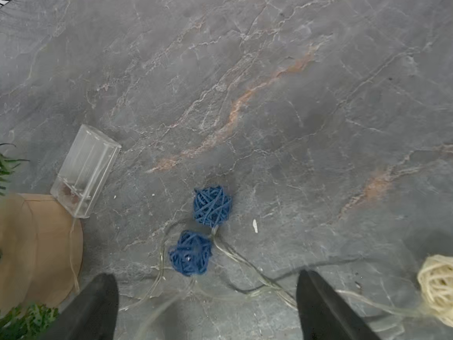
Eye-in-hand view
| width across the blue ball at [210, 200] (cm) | 2.8 |
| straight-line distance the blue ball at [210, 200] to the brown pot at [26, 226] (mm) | 175 |
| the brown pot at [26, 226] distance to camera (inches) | 9.3 |
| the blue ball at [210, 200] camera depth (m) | 0.192 |
